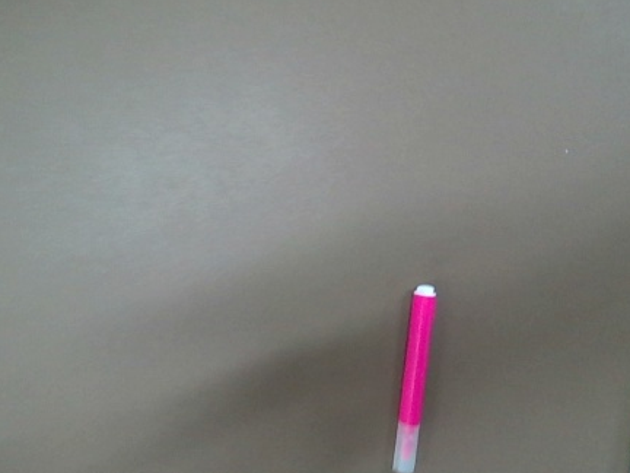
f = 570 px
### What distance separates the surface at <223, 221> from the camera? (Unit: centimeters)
37.2

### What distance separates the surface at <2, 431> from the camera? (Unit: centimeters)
36.1

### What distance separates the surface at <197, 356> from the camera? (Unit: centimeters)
37.4

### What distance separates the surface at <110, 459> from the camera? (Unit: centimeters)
37.0

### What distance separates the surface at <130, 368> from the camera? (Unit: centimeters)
36.9

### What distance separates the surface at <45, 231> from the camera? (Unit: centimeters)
36.0

